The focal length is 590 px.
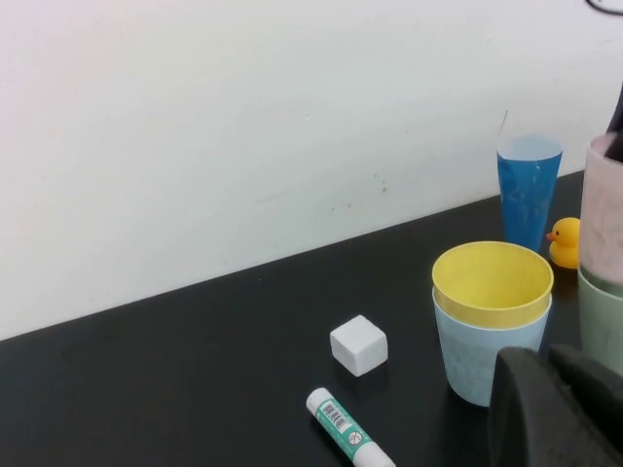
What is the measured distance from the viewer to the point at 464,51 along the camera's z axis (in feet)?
2.017

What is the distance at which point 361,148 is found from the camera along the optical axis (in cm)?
63.0

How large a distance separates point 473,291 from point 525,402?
0.358 m

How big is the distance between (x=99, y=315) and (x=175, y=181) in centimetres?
16.5

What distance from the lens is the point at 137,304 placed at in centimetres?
62.6

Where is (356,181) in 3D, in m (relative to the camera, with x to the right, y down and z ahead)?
(0.047, -0.064, 0.648)

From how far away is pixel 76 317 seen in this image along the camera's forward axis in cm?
61.5

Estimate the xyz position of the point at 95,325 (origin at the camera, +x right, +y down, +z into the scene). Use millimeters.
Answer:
(-219, 86, 601)

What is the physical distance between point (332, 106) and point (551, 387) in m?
0.525

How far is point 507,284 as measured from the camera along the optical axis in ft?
1.416

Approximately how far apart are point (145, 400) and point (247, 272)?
0.196 metres

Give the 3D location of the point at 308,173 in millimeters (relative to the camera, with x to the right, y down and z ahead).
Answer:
(-6, -70, 623)

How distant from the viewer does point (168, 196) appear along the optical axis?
1.913ft

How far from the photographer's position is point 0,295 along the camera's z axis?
57.5 cm

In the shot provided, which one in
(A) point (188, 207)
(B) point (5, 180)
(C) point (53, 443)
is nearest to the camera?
(C) point (53, 443)

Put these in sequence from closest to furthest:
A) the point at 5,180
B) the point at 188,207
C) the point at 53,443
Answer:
1. the point at 53,443
2. the point at 5,180
3. the point at 188,207

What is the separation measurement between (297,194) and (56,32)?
0.269 m

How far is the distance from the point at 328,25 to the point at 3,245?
1.194 ft

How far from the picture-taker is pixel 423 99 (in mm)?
627

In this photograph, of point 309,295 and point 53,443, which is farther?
point 309,295

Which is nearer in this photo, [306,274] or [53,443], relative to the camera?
[53,443]

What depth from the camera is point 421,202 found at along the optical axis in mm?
693

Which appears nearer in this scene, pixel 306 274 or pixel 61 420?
pixel 61 420
